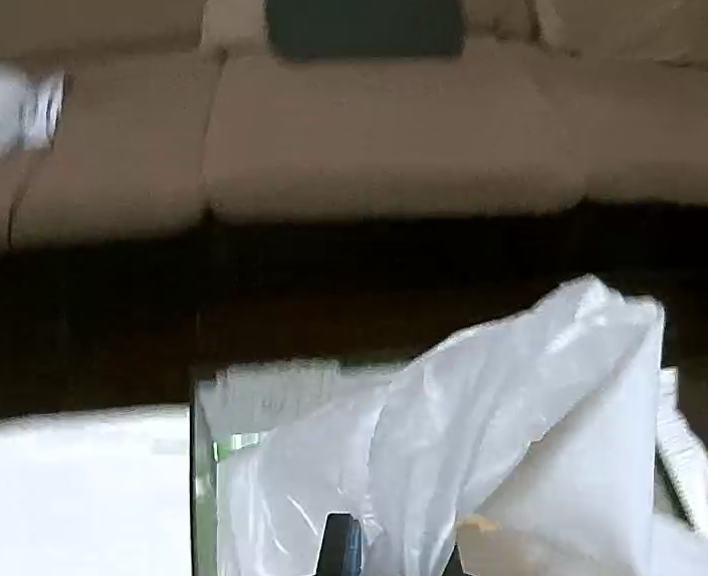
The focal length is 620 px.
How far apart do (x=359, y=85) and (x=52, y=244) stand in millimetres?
575

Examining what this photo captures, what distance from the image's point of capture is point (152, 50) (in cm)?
123.2

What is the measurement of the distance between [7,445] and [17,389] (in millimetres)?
612

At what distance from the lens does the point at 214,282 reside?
102.2 centimetres

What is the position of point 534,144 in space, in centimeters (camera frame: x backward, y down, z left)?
(-96.1, -23.9, -28.9)

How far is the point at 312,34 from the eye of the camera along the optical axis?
1.116m

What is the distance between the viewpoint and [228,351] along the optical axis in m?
1.050

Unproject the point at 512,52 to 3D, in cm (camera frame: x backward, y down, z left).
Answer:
(-123.5, -51.3, -33.0)

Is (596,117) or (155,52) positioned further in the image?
(155,52)

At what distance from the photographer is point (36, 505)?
1.507 feet

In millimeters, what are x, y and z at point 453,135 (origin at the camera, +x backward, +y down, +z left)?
(-959, -246, -155)

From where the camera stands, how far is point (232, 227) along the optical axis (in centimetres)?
94.7

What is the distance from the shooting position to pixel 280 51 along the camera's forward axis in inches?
44.89

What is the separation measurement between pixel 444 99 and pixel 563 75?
313 millimetres

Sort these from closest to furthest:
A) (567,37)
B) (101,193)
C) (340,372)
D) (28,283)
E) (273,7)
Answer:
1. (340,372)
2. (101,193)
3. (28,283)
4. (273,7)
5. (567,37)

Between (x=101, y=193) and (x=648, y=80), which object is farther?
(x=648, y=80)

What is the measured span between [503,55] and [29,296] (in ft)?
3.379

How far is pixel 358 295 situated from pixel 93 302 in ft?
1.528

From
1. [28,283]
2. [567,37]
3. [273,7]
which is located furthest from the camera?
[567,37]

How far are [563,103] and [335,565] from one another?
1.118 metres

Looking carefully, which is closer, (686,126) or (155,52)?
(686,126)

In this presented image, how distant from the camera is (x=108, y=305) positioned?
1.023 meters

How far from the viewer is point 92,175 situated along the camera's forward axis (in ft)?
2.867
